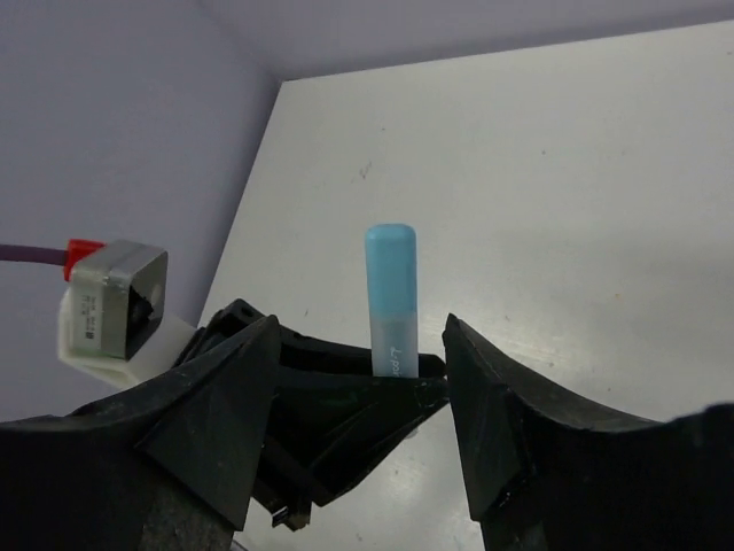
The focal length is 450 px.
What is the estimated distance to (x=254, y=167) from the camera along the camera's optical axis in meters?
0.787

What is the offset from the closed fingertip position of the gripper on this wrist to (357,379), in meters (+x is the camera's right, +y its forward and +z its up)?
(-0.004, 0.074, -0.034)

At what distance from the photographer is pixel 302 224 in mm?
679

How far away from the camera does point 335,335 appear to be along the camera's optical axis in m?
0.588

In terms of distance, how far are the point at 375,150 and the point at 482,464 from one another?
0.589 metres

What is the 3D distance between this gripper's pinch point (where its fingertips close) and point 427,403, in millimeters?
97

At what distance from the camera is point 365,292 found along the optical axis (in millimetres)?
585

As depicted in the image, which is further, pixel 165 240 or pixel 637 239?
pixel 165 240

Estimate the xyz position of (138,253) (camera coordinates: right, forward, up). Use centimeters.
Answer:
(-10.7, 20.1, 0.9)

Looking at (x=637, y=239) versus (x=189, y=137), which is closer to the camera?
(x=637, y=239)

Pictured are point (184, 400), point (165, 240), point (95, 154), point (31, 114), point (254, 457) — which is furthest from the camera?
point (165, 240)

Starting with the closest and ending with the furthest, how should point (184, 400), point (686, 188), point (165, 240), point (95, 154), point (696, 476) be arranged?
1. point (696, 476)
2. point (184, 400)
3. point (686, 188)
4. point (95, 154)
5. point (165, 240)

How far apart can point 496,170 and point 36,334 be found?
0.619 meters

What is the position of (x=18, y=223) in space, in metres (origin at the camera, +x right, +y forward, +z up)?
(-0.440, 0.550, 0.061)

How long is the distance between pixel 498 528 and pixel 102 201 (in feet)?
2.259

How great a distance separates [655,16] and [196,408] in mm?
592

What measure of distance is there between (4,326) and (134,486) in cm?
64.8

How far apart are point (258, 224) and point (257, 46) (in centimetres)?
30.0

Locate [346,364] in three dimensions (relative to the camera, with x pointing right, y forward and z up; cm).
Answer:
(-1.6, 24.0, -4.8)

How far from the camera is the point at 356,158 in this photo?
659mm

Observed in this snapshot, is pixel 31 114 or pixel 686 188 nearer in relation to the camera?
pixel 686 188

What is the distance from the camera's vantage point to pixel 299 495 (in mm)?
219

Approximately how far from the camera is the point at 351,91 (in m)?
0.707

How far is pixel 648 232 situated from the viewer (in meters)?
0.430

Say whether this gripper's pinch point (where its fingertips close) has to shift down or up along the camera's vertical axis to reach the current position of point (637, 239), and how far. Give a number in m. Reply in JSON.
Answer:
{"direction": "up", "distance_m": 0.051}

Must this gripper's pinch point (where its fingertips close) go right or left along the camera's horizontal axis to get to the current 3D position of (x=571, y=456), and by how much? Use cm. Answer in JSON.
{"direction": "right", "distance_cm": 2.8}

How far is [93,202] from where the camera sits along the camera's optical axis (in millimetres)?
613
